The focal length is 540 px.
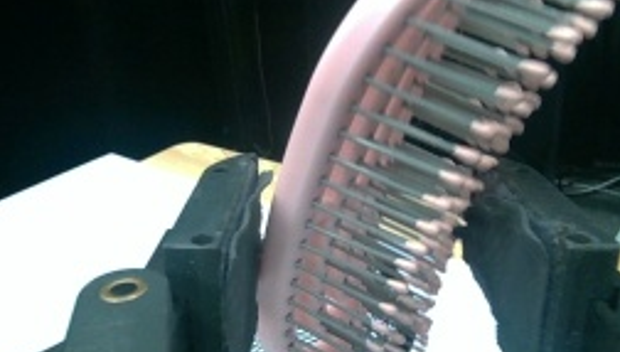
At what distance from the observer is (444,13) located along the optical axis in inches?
3.18

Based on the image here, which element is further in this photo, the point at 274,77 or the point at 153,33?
the point at 274,77

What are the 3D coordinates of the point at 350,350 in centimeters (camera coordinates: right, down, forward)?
(0.8, 3.3, 10.1)

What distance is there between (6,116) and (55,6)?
0.25 meters

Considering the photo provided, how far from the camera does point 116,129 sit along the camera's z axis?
4.228 feet

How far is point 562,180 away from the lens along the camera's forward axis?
69.35 inches

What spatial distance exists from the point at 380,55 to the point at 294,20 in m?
1.46

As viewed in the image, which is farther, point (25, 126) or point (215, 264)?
point (25, 126)

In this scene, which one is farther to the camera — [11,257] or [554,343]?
[11,257]

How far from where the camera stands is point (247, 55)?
1.42 meters

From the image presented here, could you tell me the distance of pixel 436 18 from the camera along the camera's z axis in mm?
81

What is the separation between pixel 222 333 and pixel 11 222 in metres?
0.45

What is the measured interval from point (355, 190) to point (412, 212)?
0.41 inches

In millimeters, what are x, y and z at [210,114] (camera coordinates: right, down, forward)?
(-273, -170, 1475)

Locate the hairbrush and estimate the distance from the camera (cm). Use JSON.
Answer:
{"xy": [377, 163], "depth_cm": 9.0}

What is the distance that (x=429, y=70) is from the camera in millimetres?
83

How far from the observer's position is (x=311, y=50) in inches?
61.50

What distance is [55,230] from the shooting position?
43.7cm
